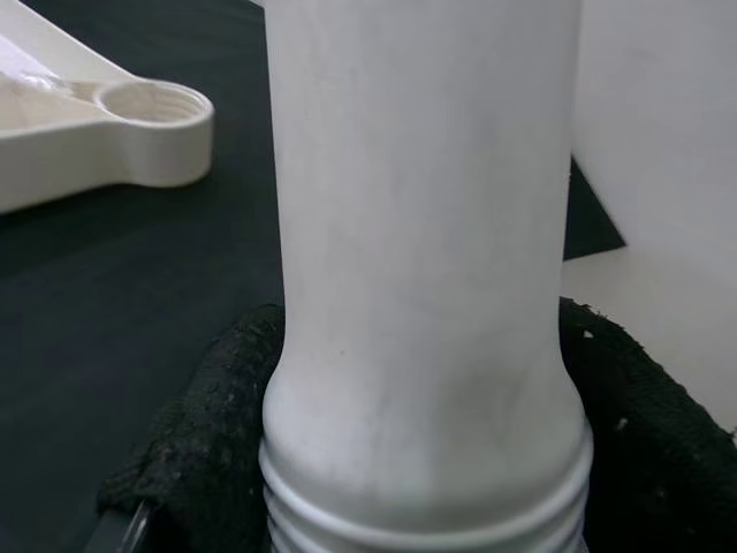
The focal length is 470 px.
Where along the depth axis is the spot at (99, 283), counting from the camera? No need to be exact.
About 177 millimetres.

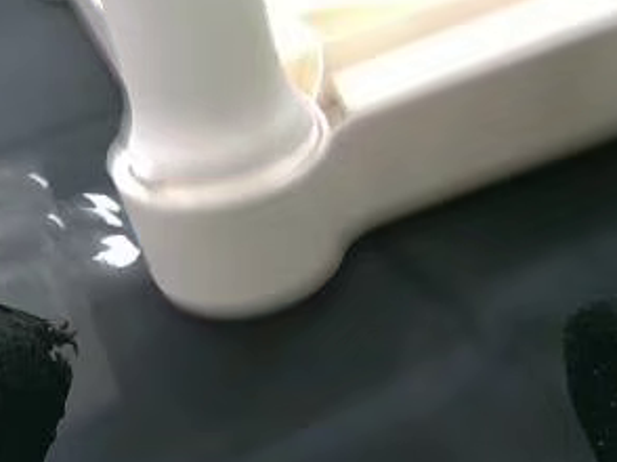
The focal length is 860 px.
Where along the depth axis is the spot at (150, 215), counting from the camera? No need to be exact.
About 183 millimetres.

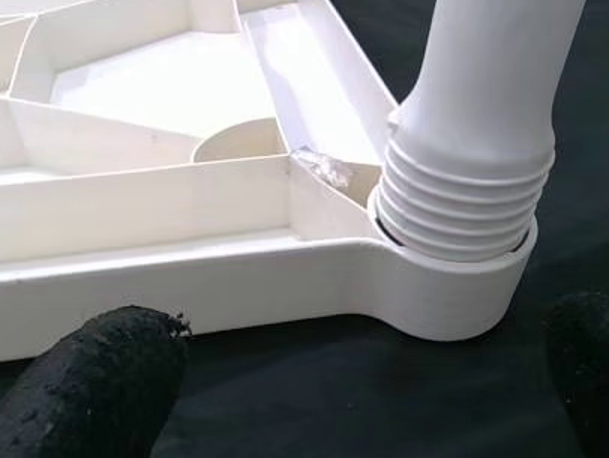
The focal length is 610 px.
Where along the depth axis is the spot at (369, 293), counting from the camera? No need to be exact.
About 187 millimetres.

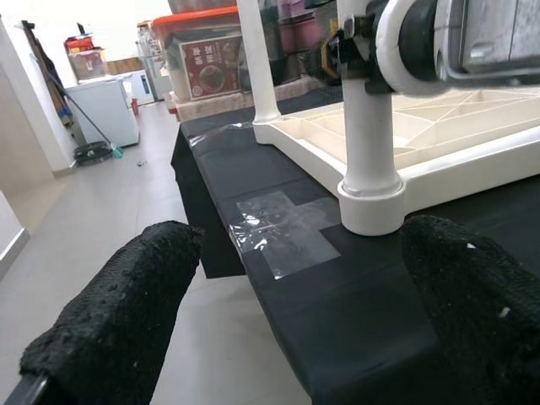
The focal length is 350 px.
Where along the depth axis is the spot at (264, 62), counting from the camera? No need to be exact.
About 515 millimetres.

